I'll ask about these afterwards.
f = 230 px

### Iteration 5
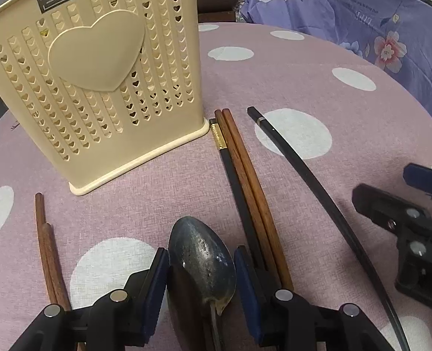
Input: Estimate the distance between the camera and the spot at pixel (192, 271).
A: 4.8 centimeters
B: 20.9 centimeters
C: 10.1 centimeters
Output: C
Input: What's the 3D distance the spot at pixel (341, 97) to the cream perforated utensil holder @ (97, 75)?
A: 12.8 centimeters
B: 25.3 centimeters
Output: B
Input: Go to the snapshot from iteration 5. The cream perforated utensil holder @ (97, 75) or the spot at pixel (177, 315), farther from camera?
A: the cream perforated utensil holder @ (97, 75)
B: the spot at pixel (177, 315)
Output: A
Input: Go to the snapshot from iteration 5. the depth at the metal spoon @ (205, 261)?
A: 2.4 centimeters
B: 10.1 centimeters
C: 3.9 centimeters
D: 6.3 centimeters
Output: B

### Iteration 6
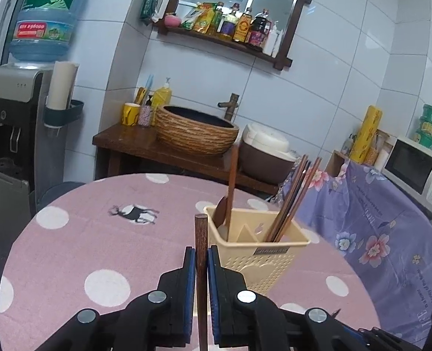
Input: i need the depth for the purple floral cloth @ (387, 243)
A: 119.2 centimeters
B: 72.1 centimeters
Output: B
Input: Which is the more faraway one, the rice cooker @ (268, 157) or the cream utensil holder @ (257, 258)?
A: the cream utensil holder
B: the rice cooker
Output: B

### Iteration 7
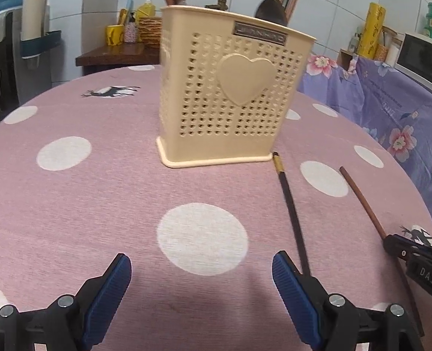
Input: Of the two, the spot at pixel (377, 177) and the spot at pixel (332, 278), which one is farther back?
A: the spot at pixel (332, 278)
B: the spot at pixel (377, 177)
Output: B

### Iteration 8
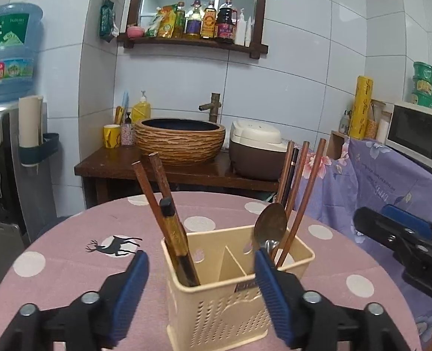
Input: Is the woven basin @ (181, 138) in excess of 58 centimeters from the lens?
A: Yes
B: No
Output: A
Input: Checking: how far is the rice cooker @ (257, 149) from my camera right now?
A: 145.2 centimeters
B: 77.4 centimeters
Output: B
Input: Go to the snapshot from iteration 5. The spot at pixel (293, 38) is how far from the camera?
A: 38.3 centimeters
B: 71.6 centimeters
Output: A
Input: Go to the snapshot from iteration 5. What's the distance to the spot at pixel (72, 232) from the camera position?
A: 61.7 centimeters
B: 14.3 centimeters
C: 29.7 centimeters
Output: B
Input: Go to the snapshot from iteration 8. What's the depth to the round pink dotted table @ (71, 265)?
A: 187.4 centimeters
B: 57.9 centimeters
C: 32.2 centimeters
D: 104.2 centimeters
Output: C
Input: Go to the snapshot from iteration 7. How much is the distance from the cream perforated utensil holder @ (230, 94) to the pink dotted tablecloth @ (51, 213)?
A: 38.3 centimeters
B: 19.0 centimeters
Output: B
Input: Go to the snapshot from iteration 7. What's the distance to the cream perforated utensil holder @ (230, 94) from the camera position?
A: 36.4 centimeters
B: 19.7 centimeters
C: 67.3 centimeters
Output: B
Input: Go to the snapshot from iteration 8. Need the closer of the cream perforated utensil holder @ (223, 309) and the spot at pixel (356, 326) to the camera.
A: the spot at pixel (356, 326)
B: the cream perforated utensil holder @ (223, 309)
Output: A
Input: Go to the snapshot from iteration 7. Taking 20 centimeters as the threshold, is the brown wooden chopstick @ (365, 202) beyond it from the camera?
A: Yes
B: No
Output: A
